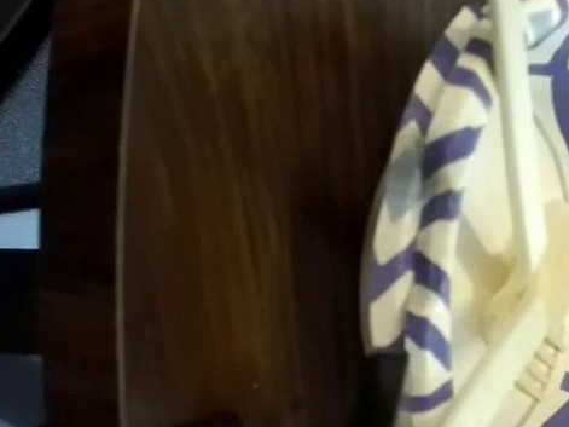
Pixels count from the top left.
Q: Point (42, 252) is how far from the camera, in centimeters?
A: Close to 17.8 cm.
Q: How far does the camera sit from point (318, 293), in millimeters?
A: Looks like 200 mm.
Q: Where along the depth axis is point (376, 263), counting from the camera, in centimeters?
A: I'd estimate 16.5 cm.
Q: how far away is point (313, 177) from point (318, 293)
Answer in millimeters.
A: They're about 26 mm apart.
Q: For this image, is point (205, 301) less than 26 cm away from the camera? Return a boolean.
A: True
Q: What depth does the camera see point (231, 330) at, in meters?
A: The camera is 0.183 m from point (231, 330).
